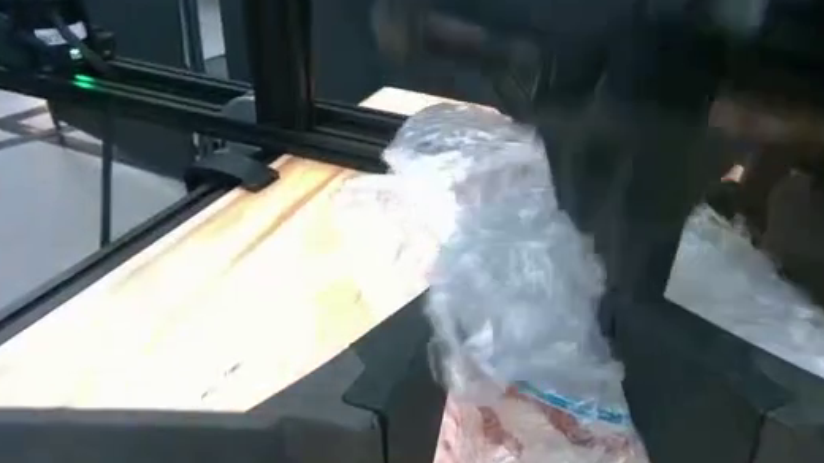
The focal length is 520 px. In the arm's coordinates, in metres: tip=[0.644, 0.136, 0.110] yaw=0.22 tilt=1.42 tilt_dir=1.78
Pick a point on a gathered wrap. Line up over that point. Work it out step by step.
Gathered wrap: pixel (520, 344)
Going straight down, the gripper lands at: (535, 302)
Error right in the image ≈ -0.003 m
Error up in the image ≈ -0.009 m
Image right, in the arm's axes = (cos(yaw), sin(yaw)) = (cos(0.22), sin(0.22)) = (0.976, 0.218)
Image up, in the arm's axes = (-sin(yaw), cos(yaw)) = (-0.218, 0.976)
Move = error right × image right + error up × image up = -0.003 × (0.976, 0.218) + (-0.009) × (-0.218, 0.976) = (-0.001, -0.009) m
New position = tip + move = (0.644, 0.136) + (-0.001, -0.009) = (0.643, 0.127) m
Distance to move = √((-0.001)² + (-0.009)²) = 0.009 m
Lined up to begin with (within 0.02 m)? 0.009 < 0.02, so yes
